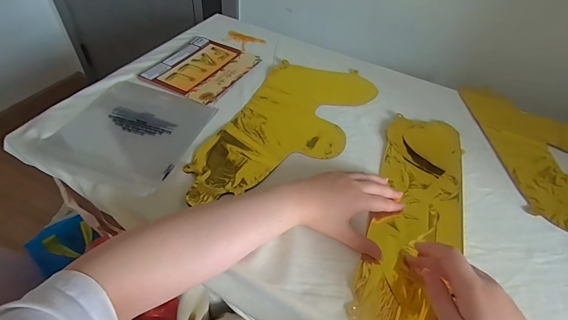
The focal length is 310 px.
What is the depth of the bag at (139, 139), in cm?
50.8
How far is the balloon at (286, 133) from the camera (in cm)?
53.9
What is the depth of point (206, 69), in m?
0.637
